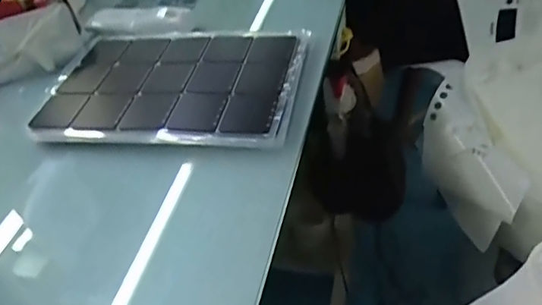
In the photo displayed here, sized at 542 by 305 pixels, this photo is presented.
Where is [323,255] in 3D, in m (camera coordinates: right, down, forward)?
(0.114, 0.222, 1.078)

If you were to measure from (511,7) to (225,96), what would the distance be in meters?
0.641

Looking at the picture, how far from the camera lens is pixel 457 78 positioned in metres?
0.781

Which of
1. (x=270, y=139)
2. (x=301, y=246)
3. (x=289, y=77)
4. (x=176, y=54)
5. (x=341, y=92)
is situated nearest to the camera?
(x=270, y=139)

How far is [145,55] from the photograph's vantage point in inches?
23.70

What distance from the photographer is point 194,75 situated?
1.788 ft

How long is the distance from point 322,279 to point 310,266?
1.79 inches

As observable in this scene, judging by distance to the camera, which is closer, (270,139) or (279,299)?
(270,139)

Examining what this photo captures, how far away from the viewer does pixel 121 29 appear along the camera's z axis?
0.670 metres

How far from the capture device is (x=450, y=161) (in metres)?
0.711

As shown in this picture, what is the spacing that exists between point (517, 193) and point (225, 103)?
44.8 centimetres

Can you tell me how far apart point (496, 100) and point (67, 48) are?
65.0 centimetres

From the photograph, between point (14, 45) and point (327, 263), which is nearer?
point (14, 45)

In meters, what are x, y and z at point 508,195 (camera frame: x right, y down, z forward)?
(0.331, 0.060, 0.693)

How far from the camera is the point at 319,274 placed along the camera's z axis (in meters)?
1.140

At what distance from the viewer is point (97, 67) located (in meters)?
0.597

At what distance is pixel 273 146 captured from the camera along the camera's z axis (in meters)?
0.452

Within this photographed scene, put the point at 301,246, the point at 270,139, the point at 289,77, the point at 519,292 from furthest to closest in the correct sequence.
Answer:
1. the point at 301,246
2. the point at 289,77
3. the point at 270,139
4. the point at 519,292

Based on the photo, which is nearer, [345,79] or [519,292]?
[519,292]

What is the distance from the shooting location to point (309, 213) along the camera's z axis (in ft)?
3.292

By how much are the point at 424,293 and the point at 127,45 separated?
22.74 inches

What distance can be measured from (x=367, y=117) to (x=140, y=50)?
40.9cm

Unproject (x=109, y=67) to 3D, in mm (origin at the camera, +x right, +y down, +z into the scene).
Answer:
(-191, -100, 589)
